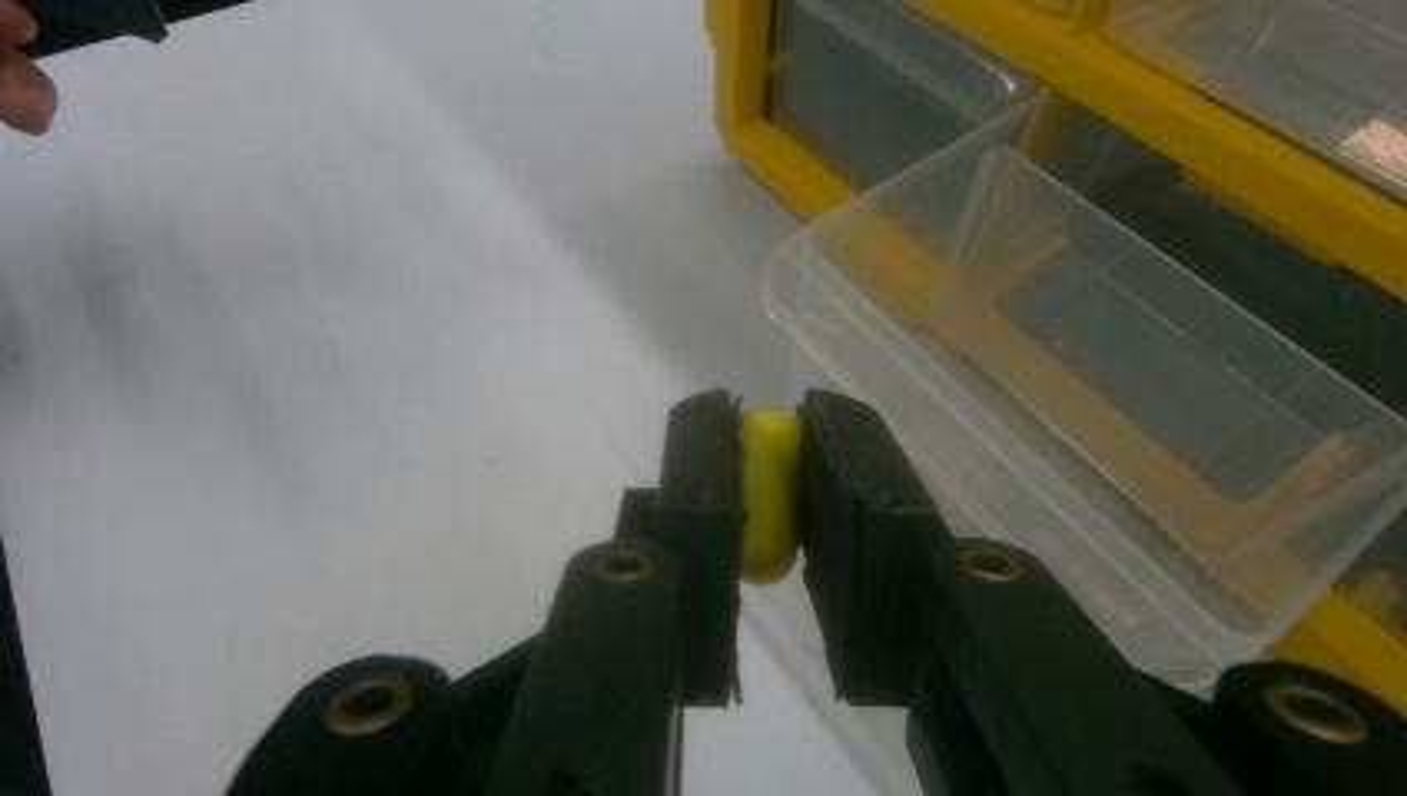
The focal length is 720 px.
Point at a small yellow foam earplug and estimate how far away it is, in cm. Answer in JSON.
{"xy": [768, 426], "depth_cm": 9.0}
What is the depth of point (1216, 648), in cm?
11.3
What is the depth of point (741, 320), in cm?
28.4
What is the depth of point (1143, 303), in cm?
18.2
